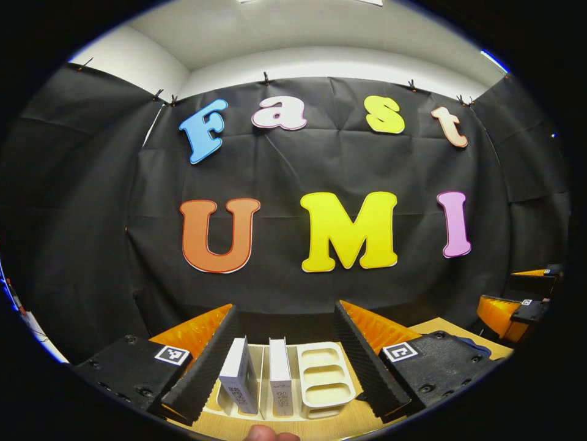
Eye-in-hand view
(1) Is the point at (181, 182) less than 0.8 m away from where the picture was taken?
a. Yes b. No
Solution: a
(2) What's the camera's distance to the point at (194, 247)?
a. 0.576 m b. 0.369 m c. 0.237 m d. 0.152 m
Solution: a
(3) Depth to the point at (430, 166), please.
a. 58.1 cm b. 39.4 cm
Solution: a
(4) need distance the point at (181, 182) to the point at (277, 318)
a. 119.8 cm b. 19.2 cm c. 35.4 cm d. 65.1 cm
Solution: d
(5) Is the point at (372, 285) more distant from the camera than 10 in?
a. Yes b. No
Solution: a
